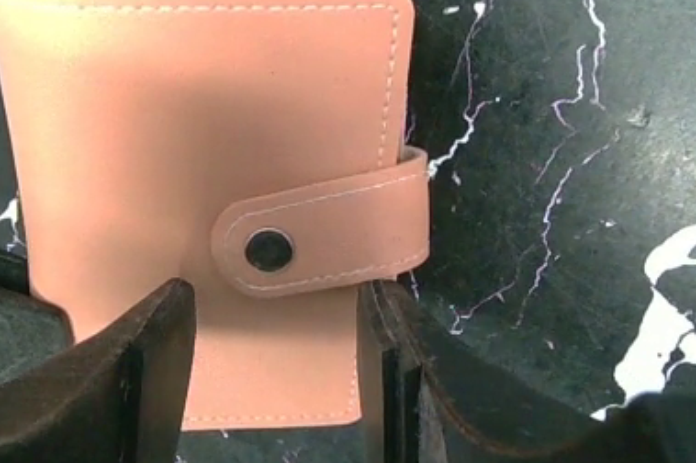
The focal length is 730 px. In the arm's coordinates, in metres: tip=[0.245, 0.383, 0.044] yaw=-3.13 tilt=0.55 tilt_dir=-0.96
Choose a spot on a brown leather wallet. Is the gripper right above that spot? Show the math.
Brown leather wallet: at (204, 98)
Going straight down, the gripper lands at: (274, 292)
Error right in the image ≈ -0.011 m
Error up in the image ≈ 0.041 m
Image right, in the arm's axes = (cos(yaw), sin(yaw)) = (cos(-3.13), sin(-3.13)) = (-1.000, -0.012)
Image up, in the arm's axes = (-sin(yaw), cos(yaw)) = (0.012, -1.000)
Move = error right * image right + error up * image up = -0.011 * (-1.000, -0.012) + 0.041 * (0.012, -1.000) = (0.011, -0.041) m
New position = tip + move = (0.245, 0.383) + (0.011, -0.041) = (0.256, 0.342) m
Distance to move = sqrt(0.011^2 + (-0.041)^2) = 0.042 m
Lined up (within 0.02 m)? 0.042 >= 0.02, so no
